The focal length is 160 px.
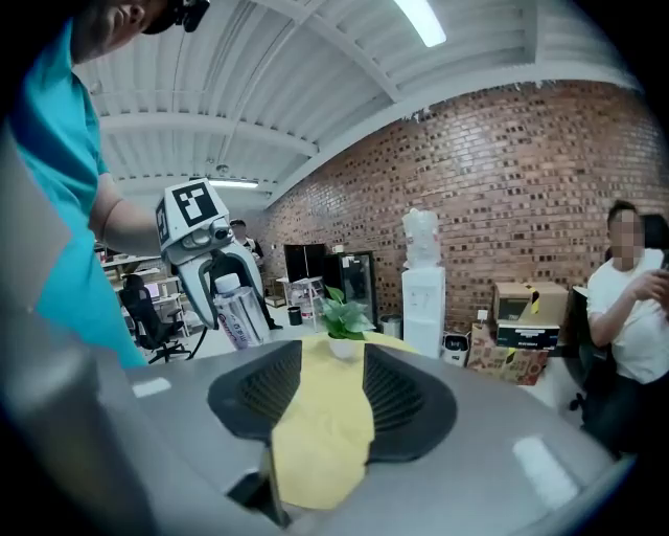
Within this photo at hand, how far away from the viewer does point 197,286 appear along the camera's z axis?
0.152 meters

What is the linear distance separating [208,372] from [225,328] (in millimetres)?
146

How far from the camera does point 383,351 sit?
83 mm

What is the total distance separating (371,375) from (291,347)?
0.057m

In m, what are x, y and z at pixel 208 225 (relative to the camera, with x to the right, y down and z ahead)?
(-0.172, -0.046, 0.180)

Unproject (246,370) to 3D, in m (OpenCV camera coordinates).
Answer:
(-0.042, 0.053, 0.061)

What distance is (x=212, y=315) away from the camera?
0.151 meters

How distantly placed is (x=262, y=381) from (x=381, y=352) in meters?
0.068

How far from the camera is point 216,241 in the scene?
0.190 m

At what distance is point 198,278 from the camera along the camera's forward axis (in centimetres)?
15.6

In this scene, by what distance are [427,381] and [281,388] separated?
0.086m

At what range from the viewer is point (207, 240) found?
0.181 metres

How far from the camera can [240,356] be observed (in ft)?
0.234

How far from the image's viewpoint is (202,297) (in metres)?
0.150
